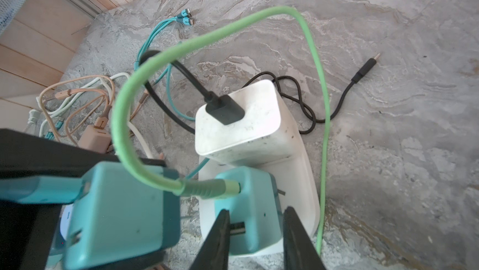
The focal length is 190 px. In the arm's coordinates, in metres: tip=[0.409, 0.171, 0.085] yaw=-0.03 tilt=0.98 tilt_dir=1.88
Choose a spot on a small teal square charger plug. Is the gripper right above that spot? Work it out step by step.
Small teal square charger plug: pixel (257, 204)
Where the gripper would land: (250, 219)
Gap right in the picture ≈ 0.006 m
Gap up in the picture ≈ 0.006 m
Picture right, in the arm's axes = (cos(yaw), sin(yaw)) = (cos(-0.03), sin(-0.03)) = (1.000, -0.030)
Picture up, in the arm's axes = (-sin(yaw), cos(yaw)) = (0.030, 1.000)
Move = gap right × picture right + gap up × picture up = 0.006 × (1.000, -0.030) + 0.006 × (0.030, 1.000) = (0.006, 0.006) m
Goal = tip + move = (0.409, 0.171) + (0.006, 0.006) = (0.415, 0.177) m
Length of the move = √(0.006² + 0.006²) = 0.008 m
Lined up (within 0.02 m)? 0.008 < 0.02, so yes
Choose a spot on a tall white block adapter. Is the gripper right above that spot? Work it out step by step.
Tall white block adapter: pixel (243, 137)
Where the gripper would land: (250, 219)
Gap right in the picture ≈ 0.003 m
Gap up in the picture ≈ 0.036 m
Picture right, in the arm's axes = (cos(yaw), sin(yaw)) = (cos(-0.03), sin(-0.03)) = (1.000, -0.030)
Picture up, in the arm's axes = (-sin(yaw), cos(yaw)) = (0.030, 1.000)
Move = gap right × picture right + gap up × picture up = 0.003 × (1.000, -0.030) + 0.036 × (0.030, 1.000) = (0.004, 0.036) m
Goal = tip + move = (0.409, 0.171) + (0.004, 0.036) = (0.413, 0.207) m
Length of the move = √(0.004² + 0.036²) = 0.036 m
Lined up (within 0.02 m)? 0.036 ≥ 0.02, so no
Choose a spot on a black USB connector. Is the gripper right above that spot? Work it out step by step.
Black USB connector: pixel (226, 112)
Where the gripper would land: (250, 219)
Gap right in the picture ≈ -0.002 m
Gap up in the picture ≈ 0.046 m
Picture right, in the arm's axes = (cos(yaw), sin(yaw)) = (cos(-0.03), sin(-0.03)) = (1.000, -0.030)
Picture up, in the arm's axes = (-sin(yaw), cos(yaw)) = (0.030, 1.000)
Move = gap right × picture right + gap up × picture up = -0.002 × (1.000, -0.030) + 0.046 × (0.030, 1.000) = (-0.001, 0.046) m
Goal = tip + move = (0.409, 0.171) + (-0.001, 0.046) = (0.408, 0.217) m
Length of the move = √((-0.001)² + 0.046²) = 0.046 m
Lined up (within 0.02 m)? 0.046 ≥ 0.02, so no
